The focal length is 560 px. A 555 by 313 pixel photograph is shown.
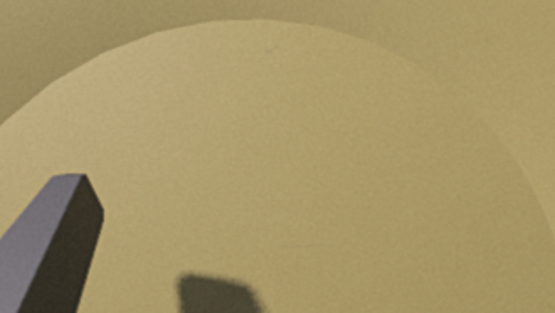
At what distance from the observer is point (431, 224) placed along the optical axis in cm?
13.7

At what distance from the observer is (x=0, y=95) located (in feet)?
0.447

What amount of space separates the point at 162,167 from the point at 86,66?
0.030 meters

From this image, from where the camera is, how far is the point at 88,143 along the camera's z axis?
0.450ft

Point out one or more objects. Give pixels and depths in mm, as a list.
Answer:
- plate (264, 122): 138 mm

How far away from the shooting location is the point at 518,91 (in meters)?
0.137

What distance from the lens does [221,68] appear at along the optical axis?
5.48 inches

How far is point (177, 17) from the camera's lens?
5.49 inches

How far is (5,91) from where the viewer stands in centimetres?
13.6

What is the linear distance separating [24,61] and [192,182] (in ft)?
0.156

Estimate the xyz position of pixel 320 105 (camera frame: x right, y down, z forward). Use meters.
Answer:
(0.011, -0.013, 0.139)

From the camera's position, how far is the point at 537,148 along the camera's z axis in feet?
0.449

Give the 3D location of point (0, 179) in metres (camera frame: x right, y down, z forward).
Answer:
(-0.062, 0.005, 0.136)
